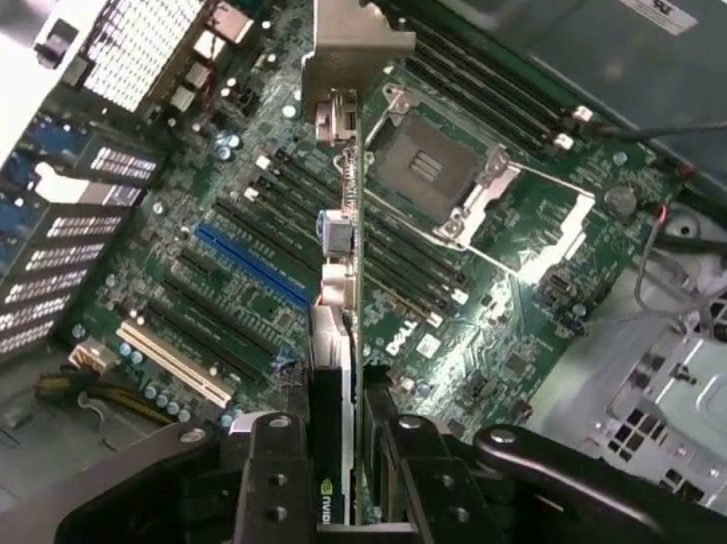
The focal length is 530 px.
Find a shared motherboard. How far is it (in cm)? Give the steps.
Location: (508, 218)
Opposite edges: (168, 119), (547, 373)
Apparent size = sqrt((547 - 168)**2 + (373 - 119)**2) = 456 px
Real size ~ 29.5 cm
Distance = focal length * real size / apparent size = 530 * 29.5 / 456 = 34.3 cm
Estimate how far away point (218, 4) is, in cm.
31.4
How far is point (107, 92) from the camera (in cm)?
26.9
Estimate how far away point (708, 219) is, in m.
0.348
